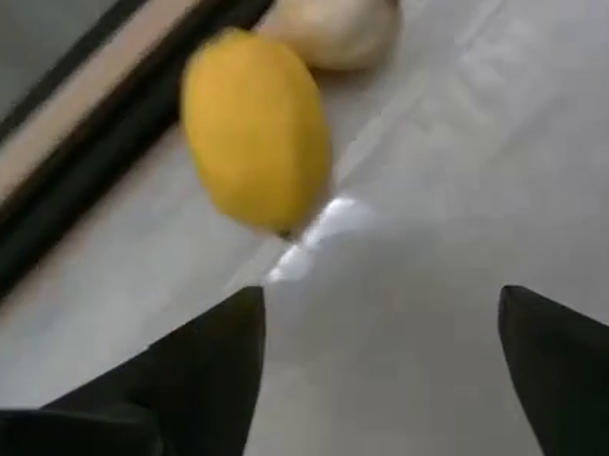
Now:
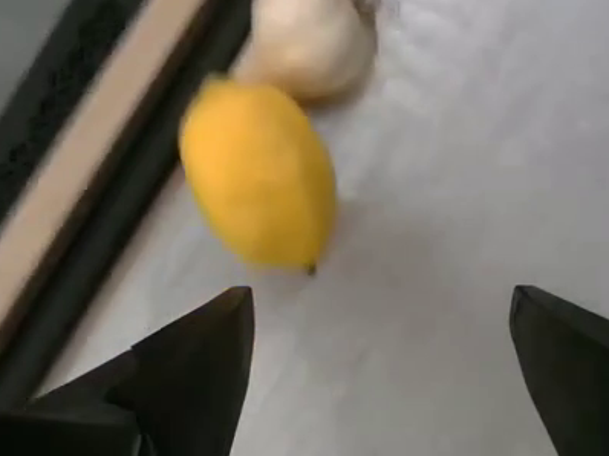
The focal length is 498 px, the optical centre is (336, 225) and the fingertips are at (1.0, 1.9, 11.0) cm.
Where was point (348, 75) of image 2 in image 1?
[363, 48]
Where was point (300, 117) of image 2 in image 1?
[308, 83]
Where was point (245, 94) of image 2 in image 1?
[254, 42]
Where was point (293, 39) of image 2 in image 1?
out of view
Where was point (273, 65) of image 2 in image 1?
[290, 23]
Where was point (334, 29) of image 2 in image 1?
out of view
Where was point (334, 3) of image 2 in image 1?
out of view
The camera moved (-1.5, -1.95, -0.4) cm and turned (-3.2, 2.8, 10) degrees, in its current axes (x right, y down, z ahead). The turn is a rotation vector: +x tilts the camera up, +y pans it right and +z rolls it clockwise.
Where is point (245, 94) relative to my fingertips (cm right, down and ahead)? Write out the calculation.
Same point in image 1: (254, 42)
Lens distortion: small
Corrected for the turn = (254, 42) rotated by (3.2, -2.8, -10) degrees = (193, 28)
Parallax in y = 28 - 94 = -66 px
Pixels from centre = 28 - 225 = -197 px
Depth = (focal length * move down - pixels from centre * move ahead) / parallax = (498 * (-1.95) - (-197) * (-0.4)) / (-66) = (-971.1 - 78.8) / (-66) = -1049.9 / (-66) = 15.9 cm
Right of the camera = (x - centre x) * depth / focal length = (245 - 336) * 15.9 / 498 = -2.9 cm
Down from the camera = (y - centre y) * depth / focal length = (94 - 225) * 15.9 / 498 = -4.2 cm
Offset = (right, down, depth) - fingertips = (-2.9, -4.2, 15.9) - (1.0, 1.9, 11.0) = (-3.9, -6.1, 4.9) cm
Between the fingers? no
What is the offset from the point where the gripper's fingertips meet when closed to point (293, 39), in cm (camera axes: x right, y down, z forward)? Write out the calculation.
Same point in image 1: out of view, so can't triangulate
Depth by eye ~ 16.0 cm
Right of the camera = (x - centre x) * depth / focal length = (293 - 336) * 16.0 / 498 = -1.4 cm
Down from the camera = (y - centre y) * depth / focal length = (39 - 225) * 16.0 / 498 = -6.0 cm
Offset = (right, down, depth) - fingertips = (-1.4, -6.0, 16.0) - (1.0, 1.9, 11.0) = (-2.4, -7.9, 5.0) cm
Between the fingers? no
